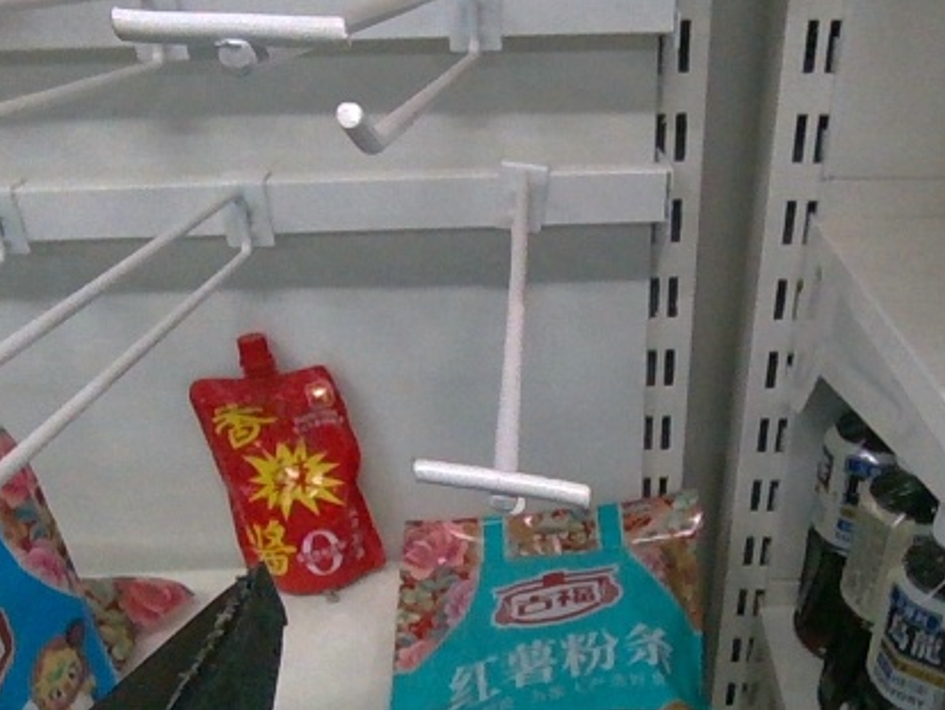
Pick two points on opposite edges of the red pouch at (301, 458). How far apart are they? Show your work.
Actual size ≈ 8.6 cm
Opposite edges: (226, 484), (355, 440)
Size in pixels = √((355 − 226)² + (484 − 440)²) = 136 px
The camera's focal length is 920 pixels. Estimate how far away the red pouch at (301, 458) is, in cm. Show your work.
Depth = focal length × actual size / size in pixels = 920 × 8.6 / 136 = 58.2 cm
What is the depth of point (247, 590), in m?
0.092
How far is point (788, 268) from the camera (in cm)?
55.6
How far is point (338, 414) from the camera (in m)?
0.568
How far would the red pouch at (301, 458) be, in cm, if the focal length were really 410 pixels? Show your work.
Depth = focal length × actual size / size in pixels = 410 × 8.6 / 136 = 25.9 cm
